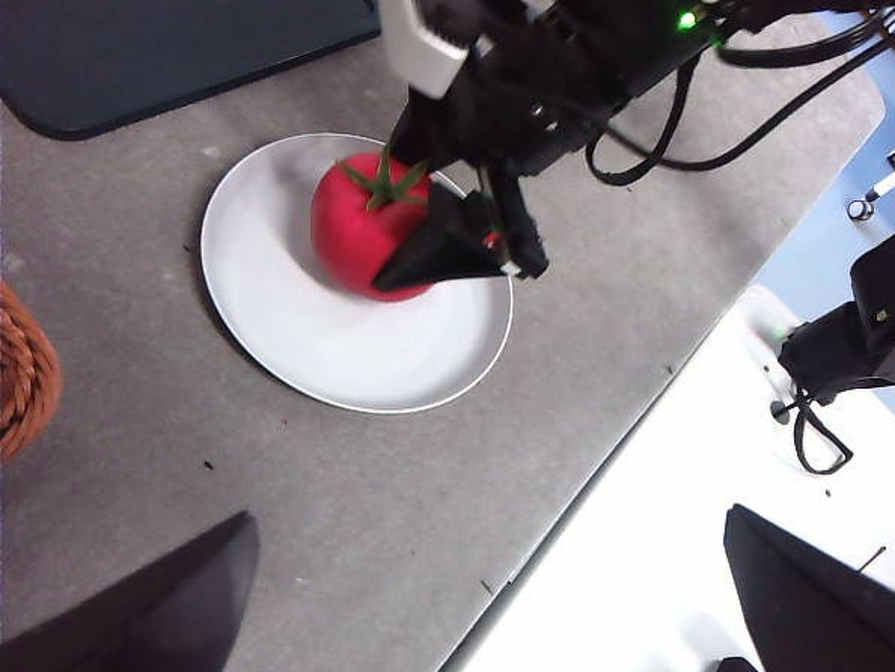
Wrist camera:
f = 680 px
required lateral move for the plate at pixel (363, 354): Left
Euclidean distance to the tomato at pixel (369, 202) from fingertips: 0.27 m
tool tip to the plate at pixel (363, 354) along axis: 0.27 m
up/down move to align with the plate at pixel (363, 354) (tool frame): Down 0.06 m
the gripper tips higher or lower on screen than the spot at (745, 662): Higher
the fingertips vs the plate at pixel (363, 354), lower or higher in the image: Lower
